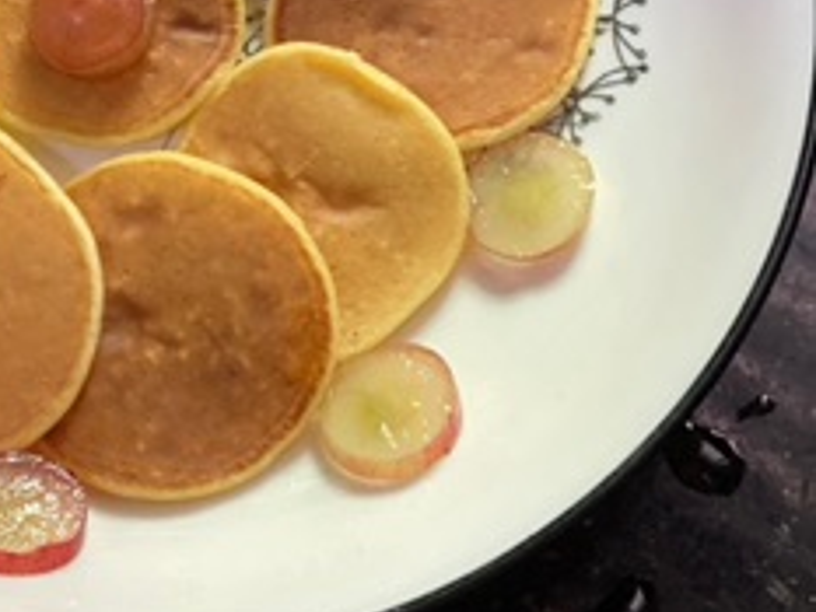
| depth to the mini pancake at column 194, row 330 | 51.6 cm |
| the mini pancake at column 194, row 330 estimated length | 5.5 cm |
